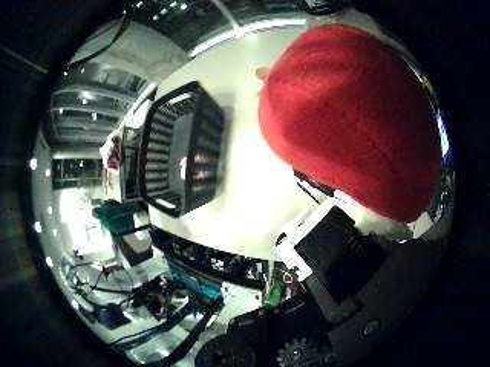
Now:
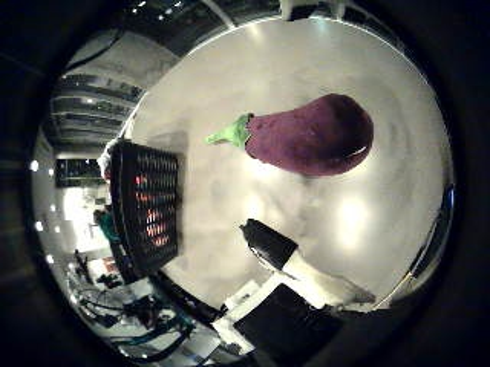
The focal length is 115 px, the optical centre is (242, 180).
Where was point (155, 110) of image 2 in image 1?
hidden
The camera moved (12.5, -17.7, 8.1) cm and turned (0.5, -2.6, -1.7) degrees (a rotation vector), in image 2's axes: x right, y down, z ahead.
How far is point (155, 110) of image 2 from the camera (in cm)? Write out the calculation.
In image 1: hidden, so can't triangulate
Depth by eye ≈ 35.3 cm
